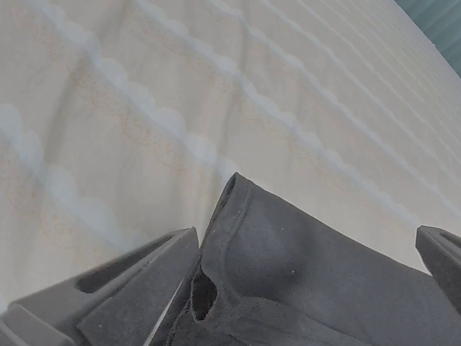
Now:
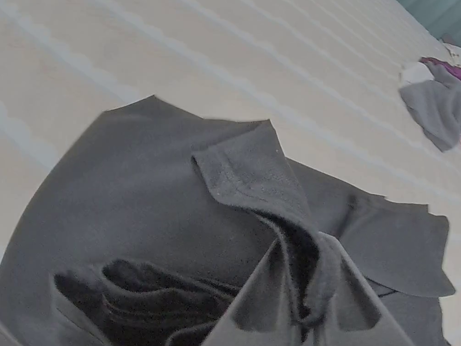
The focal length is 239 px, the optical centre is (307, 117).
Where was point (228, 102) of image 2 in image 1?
hidden
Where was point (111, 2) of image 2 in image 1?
[353, 169]
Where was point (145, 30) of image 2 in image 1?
[385, 200]
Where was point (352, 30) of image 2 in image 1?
[455, 137]
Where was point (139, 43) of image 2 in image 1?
[387, 219]
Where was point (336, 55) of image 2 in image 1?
[458, 176]
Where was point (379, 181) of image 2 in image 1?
out of view
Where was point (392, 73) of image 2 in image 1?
out of view
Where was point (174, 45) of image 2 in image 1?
[403, 212]
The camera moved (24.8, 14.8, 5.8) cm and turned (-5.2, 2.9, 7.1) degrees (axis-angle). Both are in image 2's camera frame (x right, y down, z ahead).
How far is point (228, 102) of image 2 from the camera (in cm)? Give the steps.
Match in image 1: hidden, so can't triangulate
Estimated depth: about 22.6 cm
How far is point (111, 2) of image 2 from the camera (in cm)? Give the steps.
Match in image 1: (353, 169)
Lens distortion: too large to triangulate
Estimated depth: about 19.4 cm
